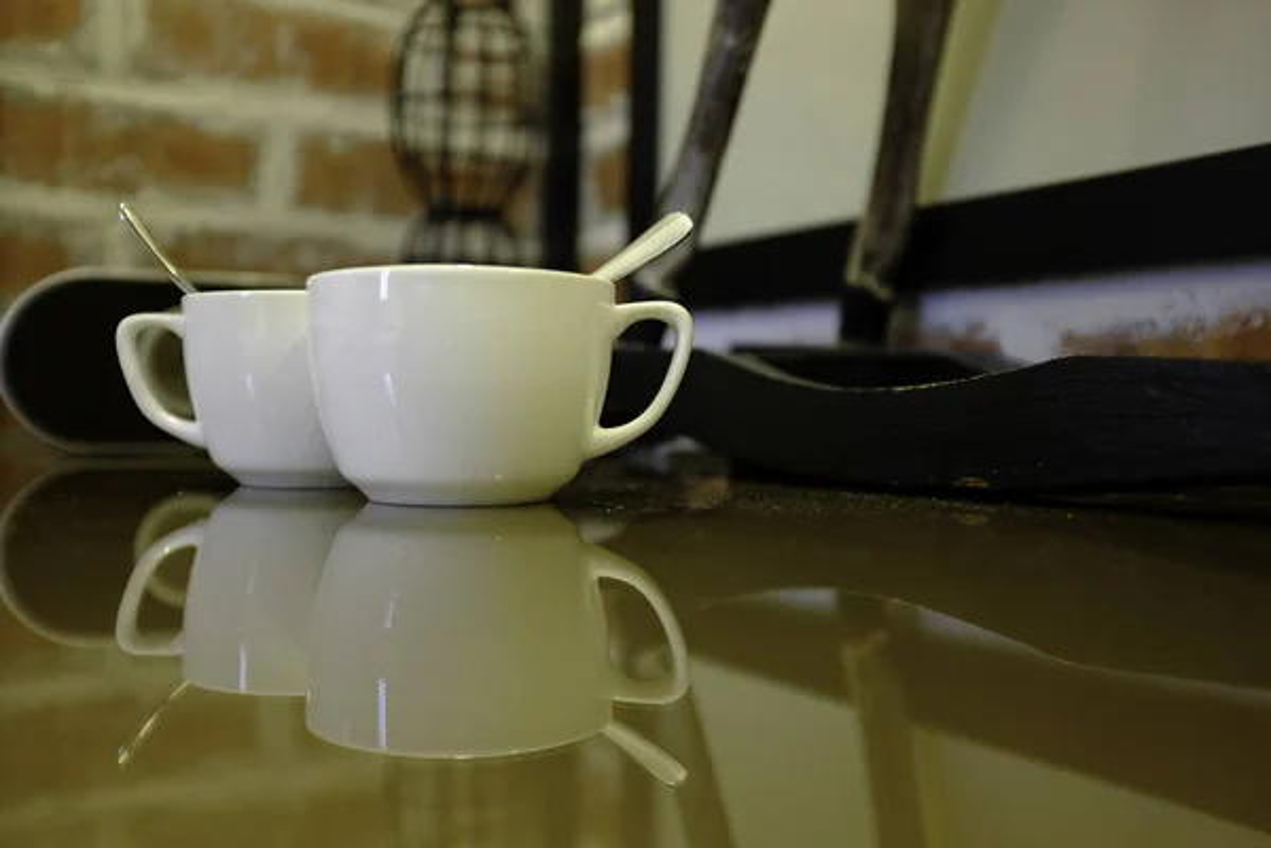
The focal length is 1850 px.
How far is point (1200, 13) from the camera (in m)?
0.664
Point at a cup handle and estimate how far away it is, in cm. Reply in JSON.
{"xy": [668, 384], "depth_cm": 56.1}
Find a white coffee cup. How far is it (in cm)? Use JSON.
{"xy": [471, 380], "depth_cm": 51.1}
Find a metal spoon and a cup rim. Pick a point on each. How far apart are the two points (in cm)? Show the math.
Metal spoon: at (647, 246), depth ≈ 55.7 cm
Cup rim: at (454, 272), depth ≈ 51.0 cm
Difference in the image plane ≈ 5.5 cm
Depth difference = 55.7 - 51.0 = 4.7 cm
Straight-line distance = sqrt(difference in the image plane^2 + depth difference^2) = sqrt(5.5^2 + 4.7^2) = 7.2 cm
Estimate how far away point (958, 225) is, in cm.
75.8
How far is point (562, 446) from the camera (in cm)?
53.5
